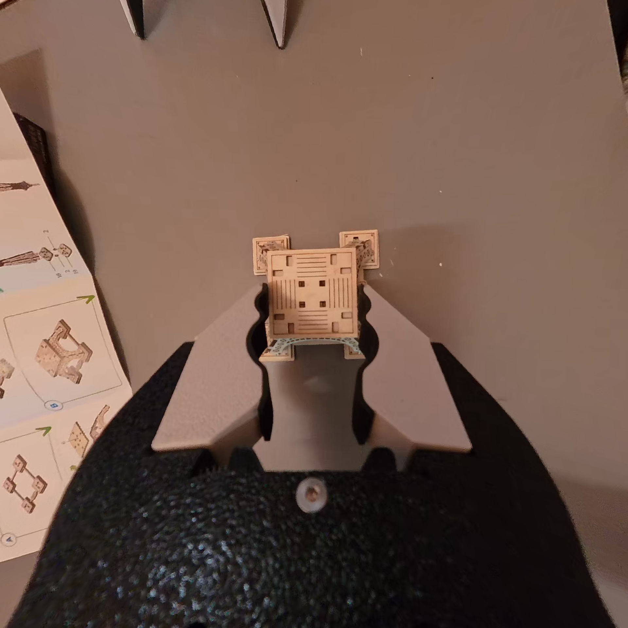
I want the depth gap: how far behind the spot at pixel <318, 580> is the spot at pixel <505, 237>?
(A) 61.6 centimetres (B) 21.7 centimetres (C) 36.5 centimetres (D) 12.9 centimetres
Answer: D
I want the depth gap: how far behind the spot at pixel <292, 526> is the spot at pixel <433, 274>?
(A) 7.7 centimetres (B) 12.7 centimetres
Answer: B
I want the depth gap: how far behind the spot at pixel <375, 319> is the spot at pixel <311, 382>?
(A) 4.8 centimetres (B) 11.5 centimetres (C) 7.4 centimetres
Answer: C
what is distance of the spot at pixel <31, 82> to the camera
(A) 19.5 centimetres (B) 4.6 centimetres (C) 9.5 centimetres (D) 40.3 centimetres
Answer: A
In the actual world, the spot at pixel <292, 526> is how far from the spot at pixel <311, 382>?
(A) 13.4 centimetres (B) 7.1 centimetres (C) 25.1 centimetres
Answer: A
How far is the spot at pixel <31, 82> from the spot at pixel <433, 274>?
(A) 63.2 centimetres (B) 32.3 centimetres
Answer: B
